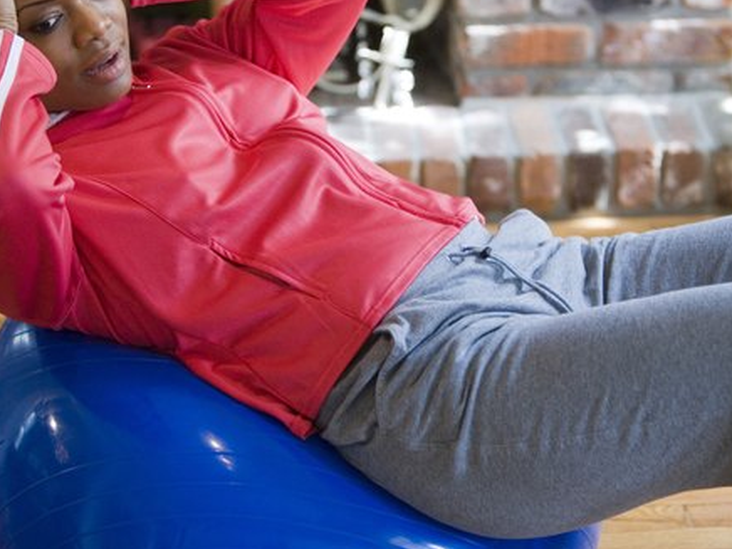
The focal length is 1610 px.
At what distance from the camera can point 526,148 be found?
2811 millimetres

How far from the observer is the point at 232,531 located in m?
1.47

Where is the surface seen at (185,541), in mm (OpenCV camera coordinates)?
(-162, 240, 1466)

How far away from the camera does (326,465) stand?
153 cm

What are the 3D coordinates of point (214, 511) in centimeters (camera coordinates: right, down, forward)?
(-14, 22, 148)

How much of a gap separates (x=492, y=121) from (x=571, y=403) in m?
1.52

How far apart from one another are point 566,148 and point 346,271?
51.9 inches

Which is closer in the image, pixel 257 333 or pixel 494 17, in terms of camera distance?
pixel 257 333

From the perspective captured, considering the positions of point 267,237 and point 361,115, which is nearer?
point 267,237

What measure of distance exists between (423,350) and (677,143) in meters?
1.42

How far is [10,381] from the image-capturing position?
5.40 ft

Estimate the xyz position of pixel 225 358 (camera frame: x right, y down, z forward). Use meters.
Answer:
(-0.14, 0.08, 1.59)

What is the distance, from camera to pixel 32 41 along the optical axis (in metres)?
1.56

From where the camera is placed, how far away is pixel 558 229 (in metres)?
2.81

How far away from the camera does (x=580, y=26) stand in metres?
2.85

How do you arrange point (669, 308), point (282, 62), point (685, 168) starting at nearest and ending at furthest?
1. point (669, 308)
2. point (282, 62)
3. point (685, 168)

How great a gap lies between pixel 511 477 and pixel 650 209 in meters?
1.48

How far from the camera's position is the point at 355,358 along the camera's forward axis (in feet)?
5.08

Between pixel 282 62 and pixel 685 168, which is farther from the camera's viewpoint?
pixel 685 168

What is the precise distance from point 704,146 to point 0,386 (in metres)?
1.54

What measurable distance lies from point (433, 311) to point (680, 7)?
1.50 meters

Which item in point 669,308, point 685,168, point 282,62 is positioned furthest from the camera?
point 685,168

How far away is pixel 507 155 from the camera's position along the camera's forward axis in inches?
110
